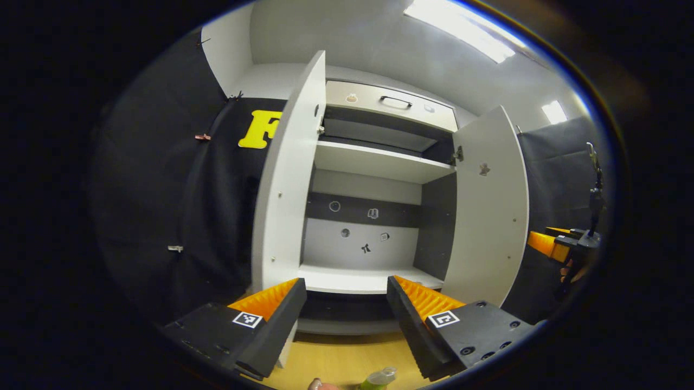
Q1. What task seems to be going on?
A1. The robot seems to be working at a cabinet, perhaps opening it or handling things in it.

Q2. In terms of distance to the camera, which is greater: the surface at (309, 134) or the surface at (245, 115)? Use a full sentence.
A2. Of the surface at (309, 134) and the surface at (245, 115), the one farther from the camera is the surface at (245, 115).

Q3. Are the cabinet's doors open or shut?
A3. Both open

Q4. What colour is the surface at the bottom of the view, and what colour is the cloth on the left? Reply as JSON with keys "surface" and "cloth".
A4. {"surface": "yellowish tan", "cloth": "black"}

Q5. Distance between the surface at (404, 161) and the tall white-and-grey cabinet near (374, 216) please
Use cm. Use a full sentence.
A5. The straight-line distance between the surface at (404, 161) and the tall white-and-grey cabinet near (374, 216) is 30.7 centimetres.

